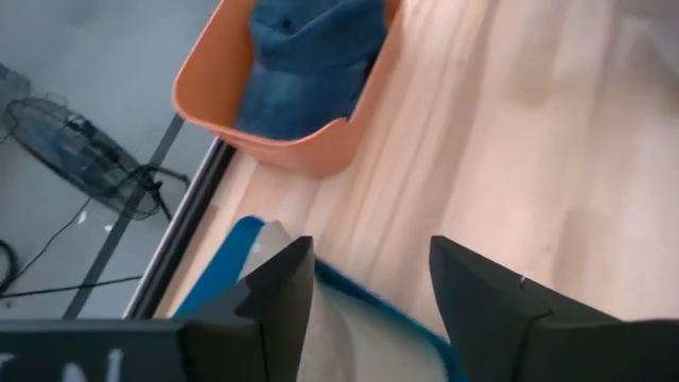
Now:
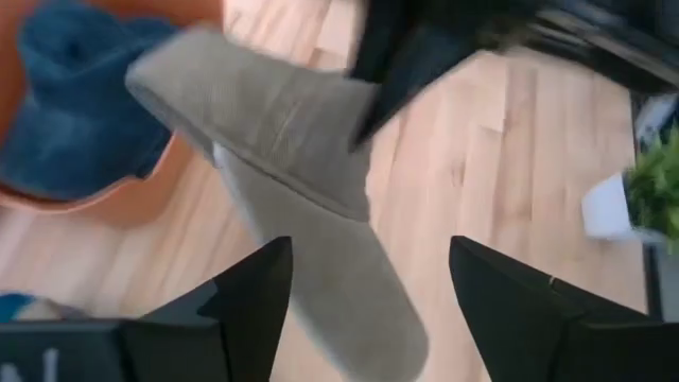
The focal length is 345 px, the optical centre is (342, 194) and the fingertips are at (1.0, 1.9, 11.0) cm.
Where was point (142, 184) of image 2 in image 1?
[346, 124]
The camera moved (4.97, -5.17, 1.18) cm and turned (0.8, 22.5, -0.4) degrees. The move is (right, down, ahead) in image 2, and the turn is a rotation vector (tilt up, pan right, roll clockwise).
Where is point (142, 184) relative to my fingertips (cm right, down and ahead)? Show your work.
Same point in image 1: (346, 124)
Lens distortion: small
With the camera's turn undone = (346, 124) rotated by (-0.8, -22.5, 0.4) degrees = (204, 123)
Parallax in x = 204 - 142 = 62 px
Pixels from centre = 204 - 342 = -138 px
Depth = (focal length * move right - pixels from centre * move ahead) / parallax = (345 * 4.97 - (-138) * 1.18) / 62 = (1714.65 - (-162.84)) / 62 = 1877.49 / 62 = 30.3 cm
Right of the camera ≈ -17.8 cm
Down from the camera ≈ -0.9 cm
From the fingertips = (right, down, depth) - fingertips = (-17.8, -0.9, 30.3) - (1.0, 1.9, 11.0) = (-18.8, -2.8, 19.3) cm
Between the fingers? no
